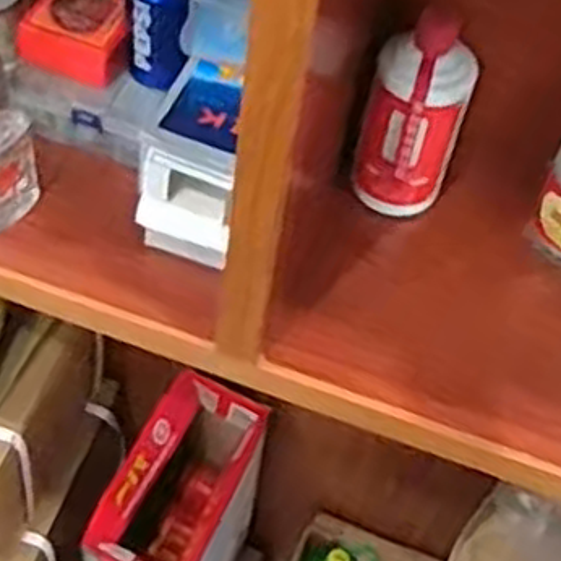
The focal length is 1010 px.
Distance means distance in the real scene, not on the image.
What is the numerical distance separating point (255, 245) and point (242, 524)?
84.1 cm

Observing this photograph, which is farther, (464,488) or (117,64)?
(464,488)

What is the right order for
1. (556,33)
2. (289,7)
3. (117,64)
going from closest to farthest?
(289,7) → (556,33) → (117,64)

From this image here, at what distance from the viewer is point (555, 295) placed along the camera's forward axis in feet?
2.81

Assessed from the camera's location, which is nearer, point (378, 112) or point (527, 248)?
point (378, 112)

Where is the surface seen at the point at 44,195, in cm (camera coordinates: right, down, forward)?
(-20.2, -7.3, 85.5)

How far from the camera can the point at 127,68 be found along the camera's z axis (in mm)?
852

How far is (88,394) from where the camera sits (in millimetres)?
1309

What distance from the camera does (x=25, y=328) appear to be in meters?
1.12

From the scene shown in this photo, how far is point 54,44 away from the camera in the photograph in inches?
34.17

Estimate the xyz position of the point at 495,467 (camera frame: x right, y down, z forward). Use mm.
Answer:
(157, 137, 764)

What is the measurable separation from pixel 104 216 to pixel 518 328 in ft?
1.16

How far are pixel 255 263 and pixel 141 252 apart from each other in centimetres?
20.5

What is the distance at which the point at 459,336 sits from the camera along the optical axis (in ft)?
2.72

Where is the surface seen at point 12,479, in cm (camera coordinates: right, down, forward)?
(-29.5, 21.9, 110.9)

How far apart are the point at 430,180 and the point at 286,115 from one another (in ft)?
1.00

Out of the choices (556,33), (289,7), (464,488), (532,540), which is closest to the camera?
(289,7)

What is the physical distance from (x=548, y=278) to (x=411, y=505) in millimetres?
645

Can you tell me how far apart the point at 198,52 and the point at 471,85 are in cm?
21.0

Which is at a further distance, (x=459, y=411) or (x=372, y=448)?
(x=372, y=448)

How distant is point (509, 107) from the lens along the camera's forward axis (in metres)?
0.83

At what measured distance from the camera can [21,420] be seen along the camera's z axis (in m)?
1.10

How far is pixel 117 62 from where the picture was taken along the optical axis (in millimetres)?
848
